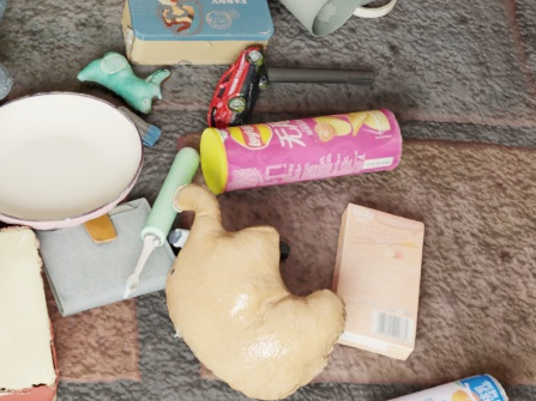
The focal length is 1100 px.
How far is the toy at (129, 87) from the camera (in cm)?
125.1
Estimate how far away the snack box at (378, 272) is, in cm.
113.5
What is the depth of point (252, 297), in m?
1.015
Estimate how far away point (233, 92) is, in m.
1.223
